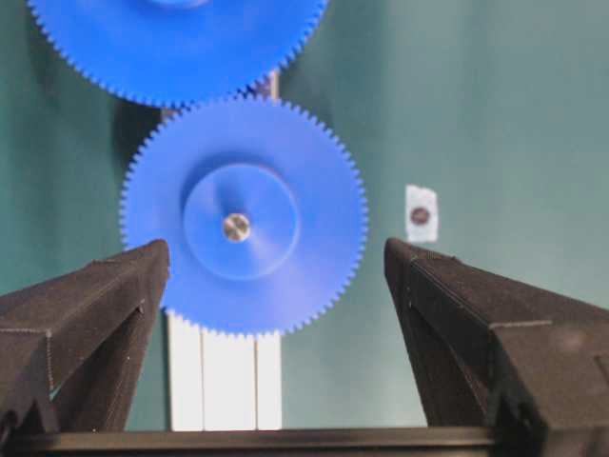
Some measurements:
how wide the small gear at <244, 218> is? In millimeters, please. A rough figure will do.
Around 115mm

